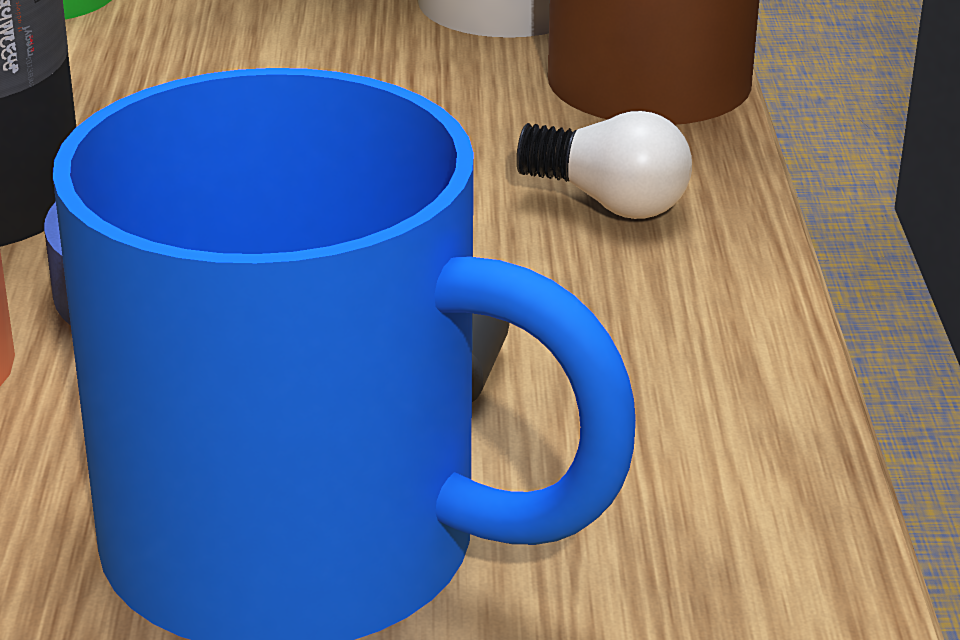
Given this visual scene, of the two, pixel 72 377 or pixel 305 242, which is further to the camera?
pixel 72 377

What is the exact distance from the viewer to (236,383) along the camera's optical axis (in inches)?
13.32

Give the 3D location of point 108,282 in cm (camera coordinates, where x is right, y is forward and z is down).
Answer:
(-6.4, 33.8, -0.6)

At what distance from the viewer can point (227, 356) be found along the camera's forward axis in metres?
0.336

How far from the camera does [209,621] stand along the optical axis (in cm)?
36.9

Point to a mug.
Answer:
(303, 366)

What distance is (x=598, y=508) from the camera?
1.169 ft

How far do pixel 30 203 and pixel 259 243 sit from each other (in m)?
0.114

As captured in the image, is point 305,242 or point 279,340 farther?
point 305,242

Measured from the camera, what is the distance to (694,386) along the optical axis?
1.466 ft

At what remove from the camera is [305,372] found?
33.8cm

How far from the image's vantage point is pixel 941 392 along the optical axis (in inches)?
62.87

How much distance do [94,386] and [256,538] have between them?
40 mm

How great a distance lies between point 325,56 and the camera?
1.950ft

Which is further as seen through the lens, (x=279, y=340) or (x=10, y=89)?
(x=10, y=89)

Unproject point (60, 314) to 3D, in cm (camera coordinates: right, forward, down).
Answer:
(-10.0, 46.9, -0.1)

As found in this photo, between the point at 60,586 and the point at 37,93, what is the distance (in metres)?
0.149
